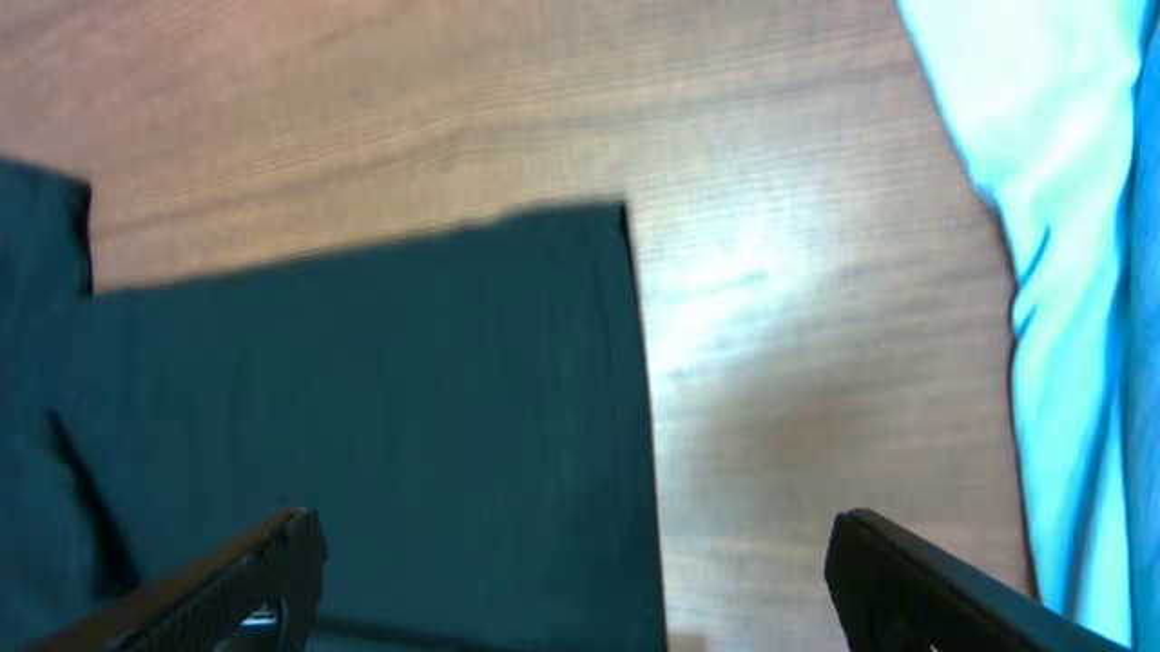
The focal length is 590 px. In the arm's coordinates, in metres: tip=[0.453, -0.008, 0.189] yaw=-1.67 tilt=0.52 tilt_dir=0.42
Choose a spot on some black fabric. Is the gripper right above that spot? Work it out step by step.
Black fabric: pixel (392, 386)
Where the gripper would land: (688, 404)
Error right in the image: about -0.166 m
Error up in the image: about 0.003 m
Image right, in the arm's axes = (cos(yaw), sin(yaw)) = (cos(-1.67), sin(-1.67)) = (-0.099, -0.995)
Image up, in the arm's axes = (-sin(yaw), cos(yaw)) = (0.995, -0.099)
Move = error right * image right + error up * image up = -0.166 * (-0.099, -0.995) + 0.003 * (0.995, -0.099) = (0.019, 0.165) m
Goal = tip + move = (0.453, -0.008) + (0.019, 0.165) = (0.472, 0.157) m
Distance to move = sqrt(0.019^2 + 0.165^2) = 0.166 m
Lined up (within 0.02 m)? 0.166 >= 0.02, so no
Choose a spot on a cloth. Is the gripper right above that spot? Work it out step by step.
Cloth: pixel (1034, 60)
Where the gripper would land: (688, 404)
Error right in the image: about 0.138 m
Error up in the image: about 0.145 m
Image right, in the arm's axes = (cos(yaw), sin(yaw)) = (cos(-1.67), sin(-1.67)) = (-0.099, -0.995)
Image up, in the arm's axes = (-sin(yaw), cos(yaw)) = (0.995, -0.099)
Move = error right * image right + error up * image up = 0.138 * (-0.099, -0.995) + 0.145 * (0.995, -0.099) = (0.131, -0.152) m
Goal = tip + move = (0.453, -0.008) + (0.131, -0.152) = (0.584, -0.160) m
Distance to move = sqrt(0.131^2 + (-0.152)^2) = 0.201 m
Lined up (within 0.02 m)? 0.201 >= 0.02, so no
